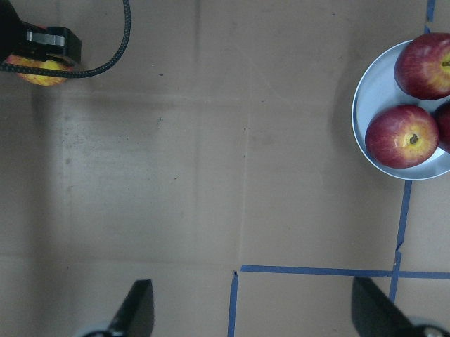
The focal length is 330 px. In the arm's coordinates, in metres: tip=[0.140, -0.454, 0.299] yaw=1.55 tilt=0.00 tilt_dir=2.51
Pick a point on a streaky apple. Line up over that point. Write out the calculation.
Streaky apple: pixel (402, 135)
Going straight down, the gripper lands at: (235, 190)
Offset right in the image ≈ 0.196 m
Offset up in the image ≈ 0.074 m
Image right, in the arm's axes = (cos(yaw), sin(yaw)) = (cos(1.55), sin(1.55)) = (0.021, 1.000)
Image up, in the arm's axes = (-sin(yaw), cos(yaw)) = (-1.000, 0.021)
Move = offset right * image right + offset up * image up = 0.196 * (0.021, 1.000) + 0.074 * (-1.000, 0.021) = (-0.070, 0.198) m
Goal = tip + move = (0.140, -0.454) + (-0.070, 0.198) = (0.070, -0.256) m
Distance to move = sqrt((-0.070)^2 + 0.198^2) = 0.210 m
Lined up before the move (within 0.02 m)? 0.210 >= 0.02, so no
